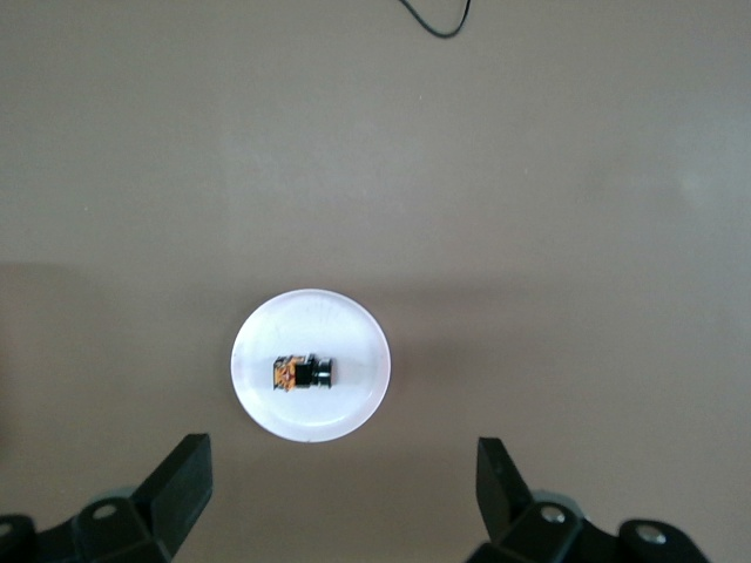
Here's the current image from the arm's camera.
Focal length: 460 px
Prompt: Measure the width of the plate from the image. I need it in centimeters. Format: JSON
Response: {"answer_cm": 18.5}

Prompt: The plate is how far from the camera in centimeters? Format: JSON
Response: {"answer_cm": 54.1}

